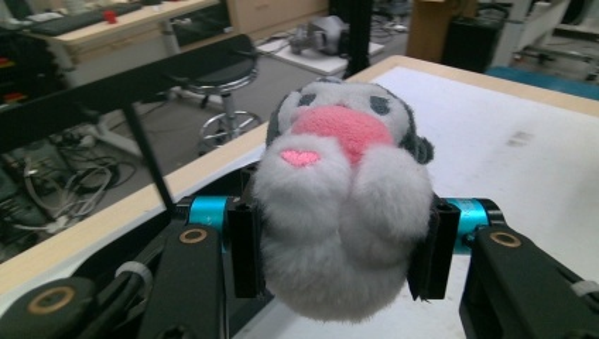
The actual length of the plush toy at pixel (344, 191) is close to seven centimetres.
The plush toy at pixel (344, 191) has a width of four centimetres.
